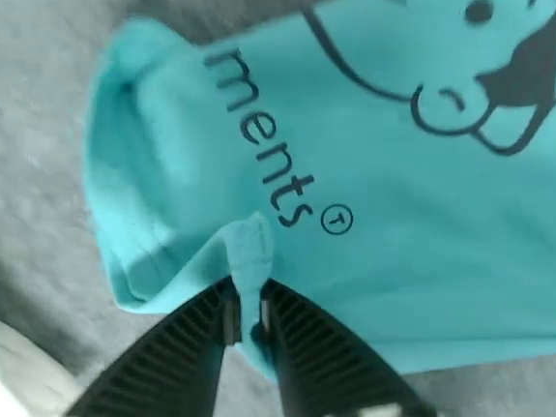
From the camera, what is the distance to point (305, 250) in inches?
6.74

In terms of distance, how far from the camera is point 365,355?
0.094 meters

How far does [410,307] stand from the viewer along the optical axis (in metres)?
0.178

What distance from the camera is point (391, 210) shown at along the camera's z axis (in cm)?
17.0

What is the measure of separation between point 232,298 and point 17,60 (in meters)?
0.118

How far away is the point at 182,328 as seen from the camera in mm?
105

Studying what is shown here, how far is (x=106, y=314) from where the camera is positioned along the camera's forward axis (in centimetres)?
20.1

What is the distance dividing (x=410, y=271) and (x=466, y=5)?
97 mm

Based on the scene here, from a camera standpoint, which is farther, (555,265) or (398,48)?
(555,265)

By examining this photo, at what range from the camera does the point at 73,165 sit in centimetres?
17.3

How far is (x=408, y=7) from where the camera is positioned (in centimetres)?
14.7

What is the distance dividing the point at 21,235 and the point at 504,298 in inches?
7.95

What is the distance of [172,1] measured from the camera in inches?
5.99

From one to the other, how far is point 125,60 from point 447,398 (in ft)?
0.731

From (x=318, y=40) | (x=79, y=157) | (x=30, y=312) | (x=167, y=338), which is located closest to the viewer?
(x=167, y=338)

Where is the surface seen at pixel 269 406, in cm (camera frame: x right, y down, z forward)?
(-0.5, 10.4, 22.8)

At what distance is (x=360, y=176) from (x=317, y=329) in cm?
7.5

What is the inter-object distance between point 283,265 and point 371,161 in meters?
0.052

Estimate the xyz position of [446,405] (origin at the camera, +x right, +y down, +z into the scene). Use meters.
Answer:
(0.090, 0.106, 0.234)

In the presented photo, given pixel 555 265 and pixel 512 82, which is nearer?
pixel 512 82

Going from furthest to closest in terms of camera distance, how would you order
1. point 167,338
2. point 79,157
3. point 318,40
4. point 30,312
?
point 30,312 → point 79,157 → point 318,40 → point 167,338

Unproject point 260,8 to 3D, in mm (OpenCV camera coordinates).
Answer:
(-6, -70, 154)
